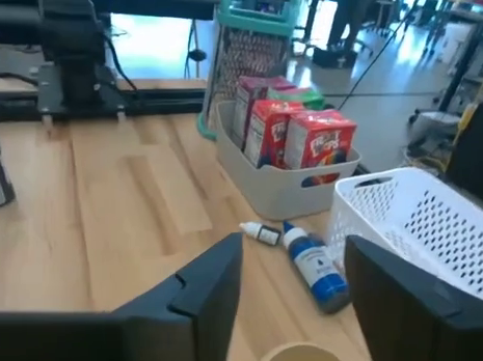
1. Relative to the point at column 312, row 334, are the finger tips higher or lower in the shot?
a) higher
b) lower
a)
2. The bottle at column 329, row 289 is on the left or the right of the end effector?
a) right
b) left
a)
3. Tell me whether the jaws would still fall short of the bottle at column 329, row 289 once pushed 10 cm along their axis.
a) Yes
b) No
a)
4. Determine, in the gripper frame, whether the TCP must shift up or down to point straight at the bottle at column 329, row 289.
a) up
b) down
b)
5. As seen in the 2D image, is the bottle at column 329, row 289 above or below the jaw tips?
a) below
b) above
a)
